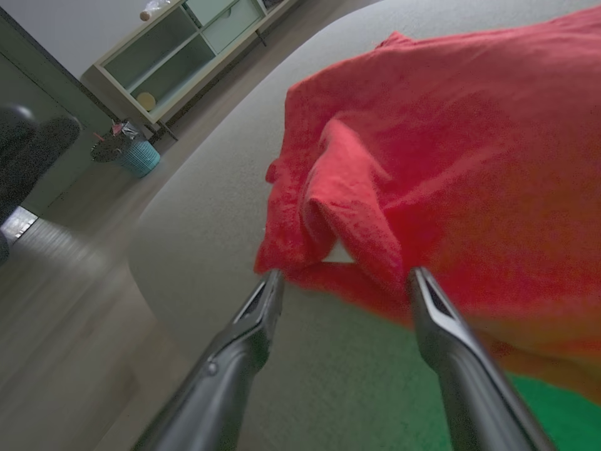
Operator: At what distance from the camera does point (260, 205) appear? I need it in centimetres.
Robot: approximately 22.6 cm
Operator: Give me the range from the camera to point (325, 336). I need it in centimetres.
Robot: approximately 14.6 cm
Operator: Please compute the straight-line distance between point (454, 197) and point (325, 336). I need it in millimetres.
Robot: approximately 87 mm
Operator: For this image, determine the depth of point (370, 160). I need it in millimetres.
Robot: approximately 129 mm
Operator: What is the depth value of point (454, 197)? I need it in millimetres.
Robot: approximately 101 mm
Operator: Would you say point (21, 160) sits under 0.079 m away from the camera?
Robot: no
